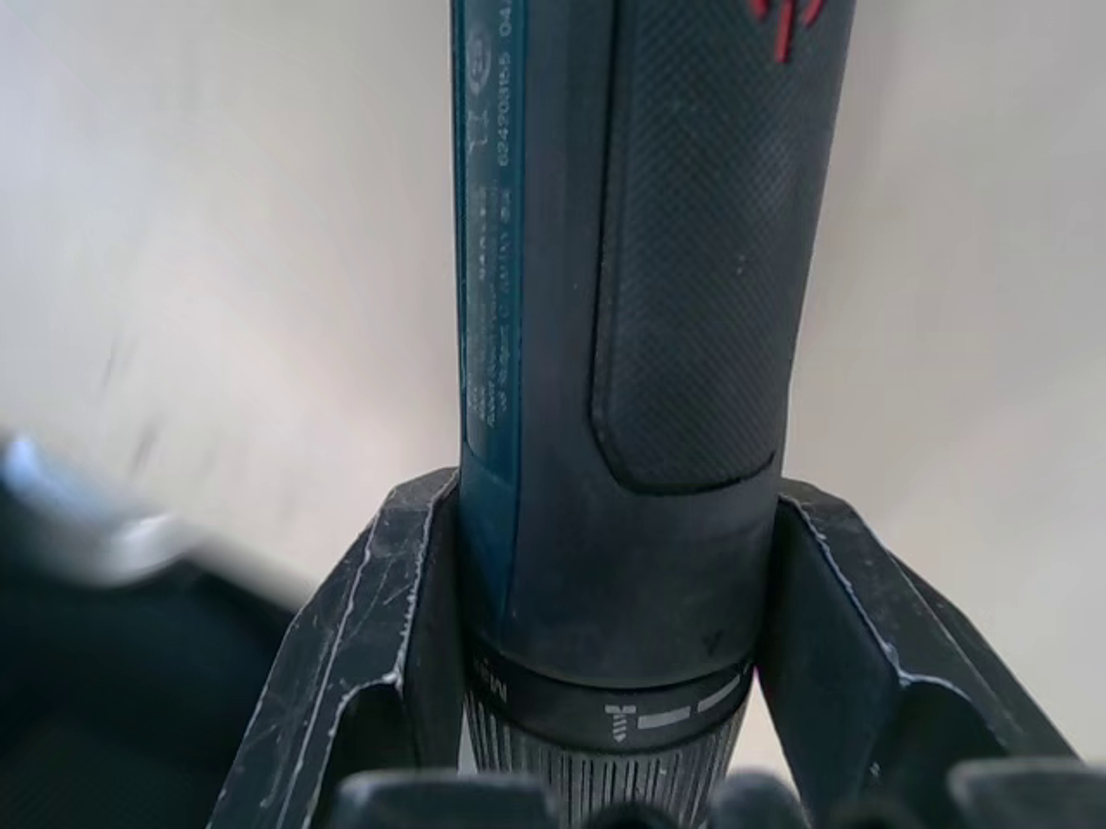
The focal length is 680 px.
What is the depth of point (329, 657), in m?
0.060
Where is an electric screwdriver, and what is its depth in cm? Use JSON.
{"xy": [643, 139], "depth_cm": 5.5}
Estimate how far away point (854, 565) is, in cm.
6.8
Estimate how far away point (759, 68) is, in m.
0.055
